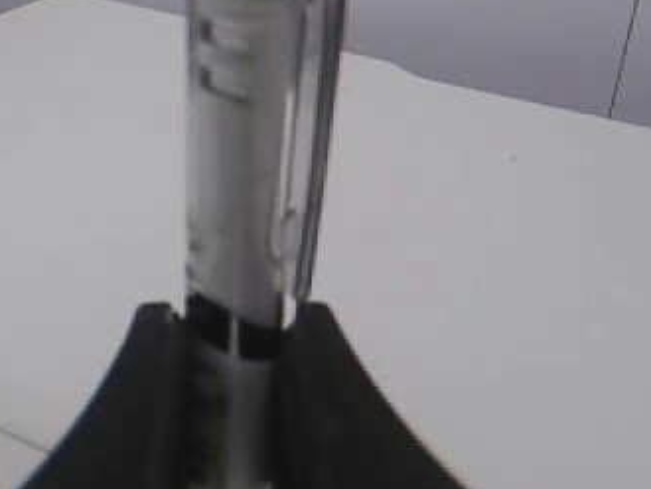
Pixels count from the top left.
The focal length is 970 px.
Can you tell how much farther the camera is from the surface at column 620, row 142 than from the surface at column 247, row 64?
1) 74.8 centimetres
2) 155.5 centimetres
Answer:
1)
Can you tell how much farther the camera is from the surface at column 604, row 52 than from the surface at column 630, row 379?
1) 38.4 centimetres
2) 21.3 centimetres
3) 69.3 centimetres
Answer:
1)
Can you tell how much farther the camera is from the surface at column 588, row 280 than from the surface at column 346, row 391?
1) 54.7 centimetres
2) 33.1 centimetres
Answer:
1)
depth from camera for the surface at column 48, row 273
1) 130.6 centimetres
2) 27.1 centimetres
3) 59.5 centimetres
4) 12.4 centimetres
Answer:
3)
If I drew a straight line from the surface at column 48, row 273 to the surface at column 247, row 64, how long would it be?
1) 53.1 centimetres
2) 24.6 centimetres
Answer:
1)
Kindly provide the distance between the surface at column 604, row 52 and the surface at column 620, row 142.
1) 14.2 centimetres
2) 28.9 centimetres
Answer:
1)
